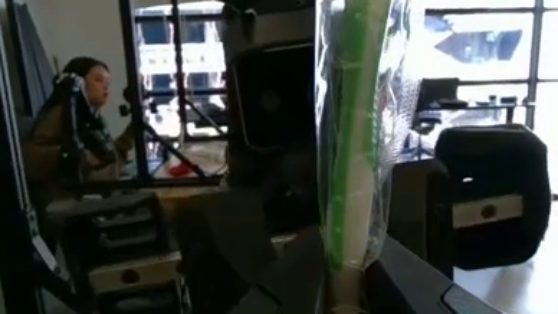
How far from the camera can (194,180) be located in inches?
68.23

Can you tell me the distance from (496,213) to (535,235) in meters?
0.02

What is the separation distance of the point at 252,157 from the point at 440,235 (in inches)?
3.02

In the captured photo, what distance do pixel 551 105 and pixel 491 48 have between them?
2.578ft

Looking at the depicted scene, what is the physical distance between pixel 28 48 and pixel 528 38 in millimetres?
4274

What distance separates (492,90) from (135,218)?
4.70 m

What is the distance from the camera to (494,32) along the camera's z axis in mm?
4279

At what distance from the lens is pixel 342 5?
0.08 m

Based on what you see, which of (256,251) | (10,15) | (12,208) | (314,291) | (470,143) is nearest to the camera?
(314,291)

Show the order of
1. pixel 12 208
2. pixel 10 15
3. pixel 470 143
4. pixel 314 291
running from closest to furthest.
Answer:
pixel 314 291, pixel 470 143, pixel 12 208, pixel 10 15

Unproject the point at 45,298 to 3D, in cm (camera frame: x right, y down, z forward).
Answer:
(-29.7, 18.1, 60.7)

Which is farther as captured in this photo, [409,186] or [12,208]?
[12,208]

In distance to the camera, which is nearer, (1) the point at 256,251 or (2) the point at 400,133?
(2) the point at 400,133

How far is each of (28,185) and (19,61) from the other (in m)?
3.62

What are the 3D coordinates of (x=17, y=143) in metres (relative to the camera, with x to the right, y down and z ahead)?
(-0.302, -0.016, 0.560)

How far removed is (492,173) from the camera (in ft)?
0.56

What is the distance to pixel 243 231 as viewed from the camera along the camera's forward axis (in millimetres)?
152

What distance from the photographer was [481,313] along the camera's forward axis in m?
0.07

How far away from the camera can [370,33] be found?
0.276 feet

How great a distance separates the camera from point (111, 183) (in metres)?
1.76

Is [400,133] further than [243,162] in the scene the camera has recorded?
No

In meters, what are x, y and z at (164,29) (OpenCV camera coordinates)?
(-0.757, -0.848, 3.197)

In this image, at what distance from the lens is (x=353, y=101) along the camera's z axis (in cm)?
8.6
